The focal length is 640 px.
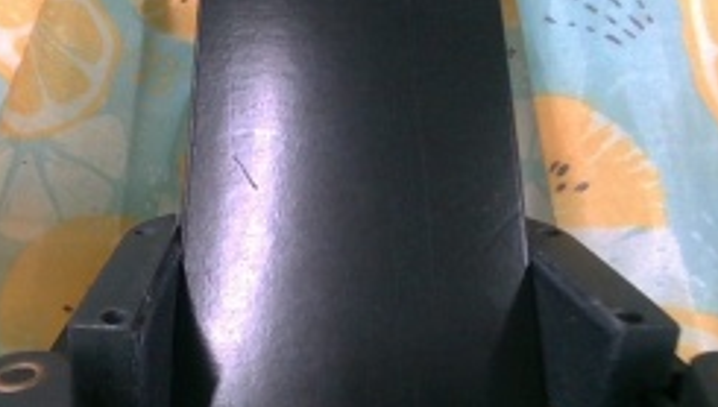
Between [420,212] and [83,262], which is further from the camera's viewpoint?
[83,262]

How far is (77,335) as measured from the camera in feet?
0.215

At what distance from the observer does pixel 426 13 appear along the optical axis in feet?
0.331

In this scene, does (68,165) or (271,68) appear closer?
(271,68)

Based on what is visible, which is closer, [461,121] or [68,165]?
[461,121]

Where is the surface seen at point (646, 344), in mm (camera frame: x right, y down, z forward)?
(31, 15, 73)

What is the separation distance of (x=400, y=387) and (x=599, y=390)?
0.90 inches

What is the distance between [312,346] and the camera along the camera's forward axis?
0.083m

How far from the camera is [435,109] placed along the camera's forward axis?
96mm

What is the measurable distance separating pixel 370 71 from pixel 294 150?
1.7cm

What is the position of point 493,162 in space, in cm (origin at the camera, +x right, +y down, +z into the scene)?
(1.9, -0.6, 9.5)

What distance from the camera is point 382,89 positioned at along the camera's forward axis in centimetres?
9.6

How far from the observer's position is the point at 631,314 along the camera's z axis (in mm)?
75

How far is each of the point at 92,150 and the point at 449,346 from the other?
0.345ft

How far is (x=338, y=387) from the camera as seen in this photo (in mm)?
81

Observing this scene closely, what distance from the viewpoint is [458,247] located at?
0.089 meters

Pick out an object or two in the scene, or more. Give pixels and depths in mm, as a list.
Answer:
- box [356, 212]: 90 mm
